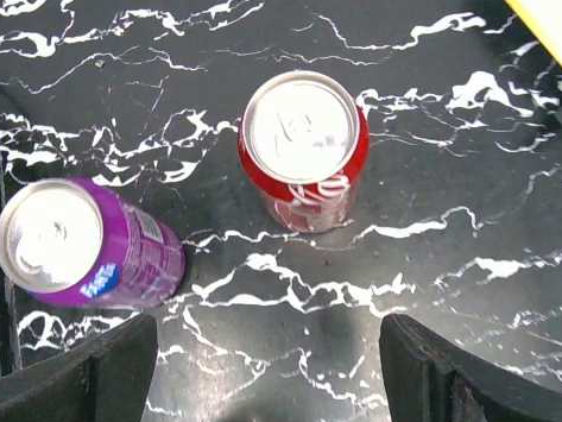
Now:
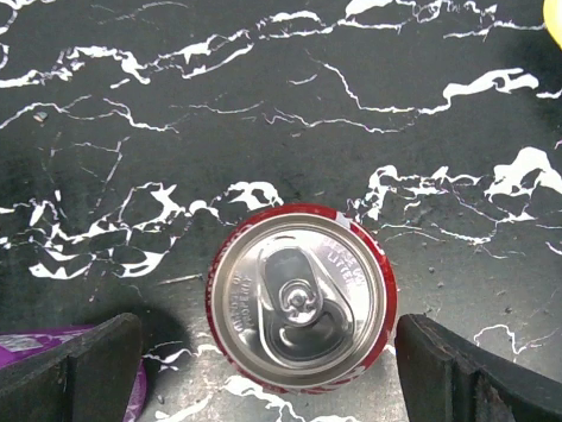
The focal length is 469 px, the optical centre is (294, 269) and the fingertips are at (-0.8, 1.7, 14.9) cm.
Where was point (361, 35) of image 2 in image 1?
out of view
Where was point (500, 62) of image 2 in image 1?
[455, 8]
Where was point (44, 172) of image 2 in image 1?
[103, 105]
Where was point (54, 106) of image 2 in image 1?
[110, 55]
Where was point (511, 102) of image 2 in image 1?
[464, 38]
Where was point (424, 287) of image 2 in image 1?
[401, 180]
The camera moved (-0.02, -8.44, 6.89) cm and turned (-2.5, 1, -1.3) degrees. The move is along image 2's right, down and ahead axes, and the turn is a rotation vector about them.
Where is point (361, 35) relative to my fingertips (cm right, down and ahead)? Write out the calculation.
In image 1: out of view, so can't triangulate
Estimated depth ≈ 26.4 cm
Right of the camera = (x - centre x) × depth / focal length = (361 - 294) × 26.4 / 469 = 3.8 cm
Down from the camera = (y - centre y) × depth / focal length = (35 - 269) × 26.4 / 469 = -13.2 cm
Offset = (right, down, depth) - fingertips = (3.8, -13.2, 26.4) - (-0.8, 1.7, 14.9) = (4.6, -14.9, 11.5) cm
Between the fingers? no
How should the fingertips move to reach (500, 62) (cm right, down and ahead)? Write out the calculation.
In image 1: (455, 8)
Lens distortion: small
With the camera's turn undone = (455, 8) rotated by (2.5, -1, 1.3) degrees = (456, -14)
Disparity in y = -14 - 62 = -76 px
Pixels from centre = -14 - 269 = -283 px
Depth = (focal length × move down - pixels from centre × move ahead) / disparity = (469 × (-8.44) - (-283) × 6.89) / (-76) = (-3958.36 - (-1949.87)) / (-76) = -2008.49 / (-76) = 26.4 cm
Right of the camera ≈ 11.8 cm
Down from the camera ≈ -11.8 cm
Offset = (right, down, depth) - fingertips = (11.8, -11.8, 26.4) - (-0.8, 1.7, 14.9) = (12.6, -13.5, 11.5) cm
Between the fingers? no
